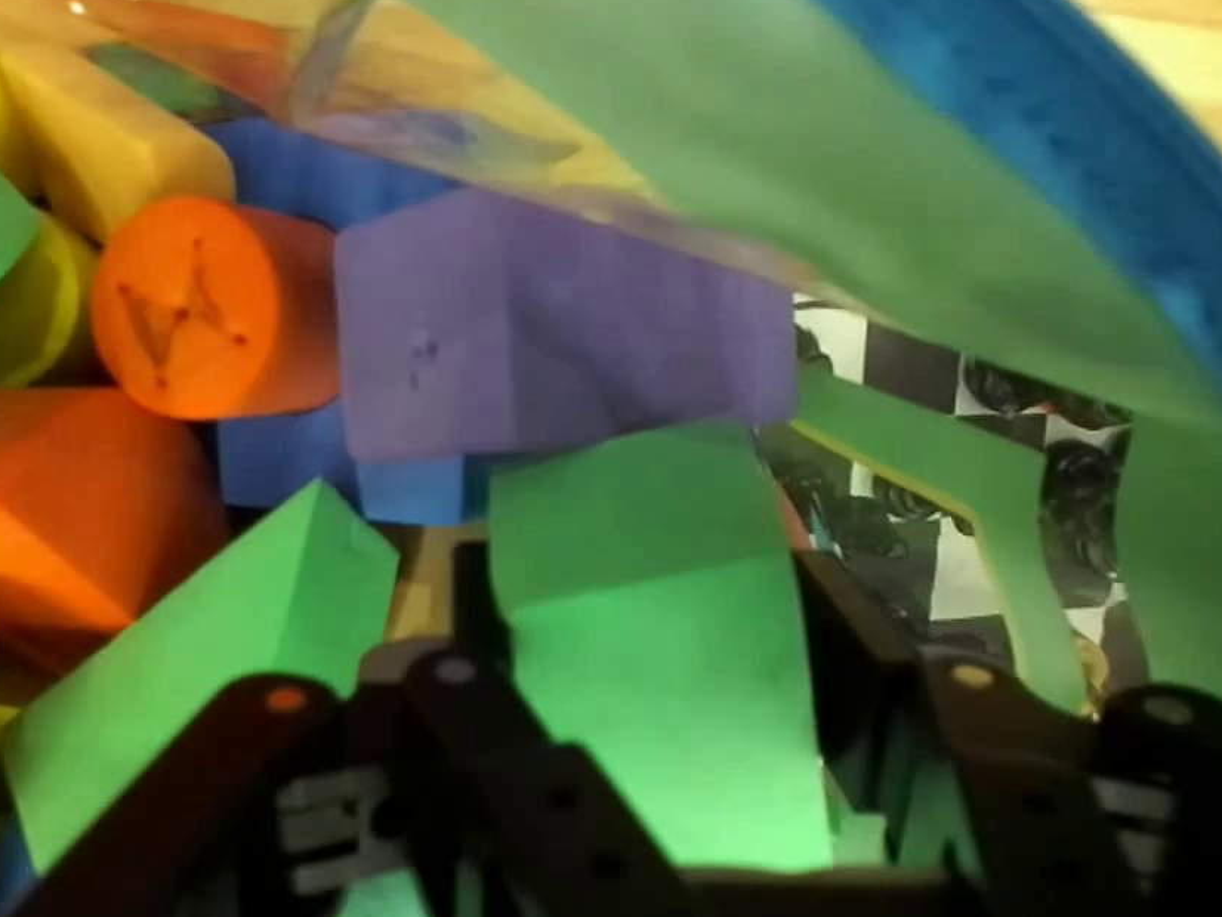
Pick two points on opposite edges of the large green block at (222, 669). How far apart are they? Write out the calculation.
Physical size ≈ 8.3 cm
Endpoints: (23, 824), (387, 543)
Size in the image = √((387 - 23)² + (824 - 543)²) = 460 px
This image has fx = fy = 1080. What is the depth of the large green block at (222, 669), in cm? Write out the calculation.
Depth = focal length × physical size / size in the image = 1080 × 8.3 / 460 = 19.5 cm
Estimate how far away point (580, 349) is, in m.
0.165
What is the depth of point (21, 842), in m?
0.201
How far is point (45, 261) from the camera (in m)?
0.215
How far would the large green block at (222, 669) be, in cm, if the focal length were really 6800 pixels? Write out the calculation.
Depth = focal length × physical size / size in the image = 6800 × 8.3 / 460 = 122.7 cm
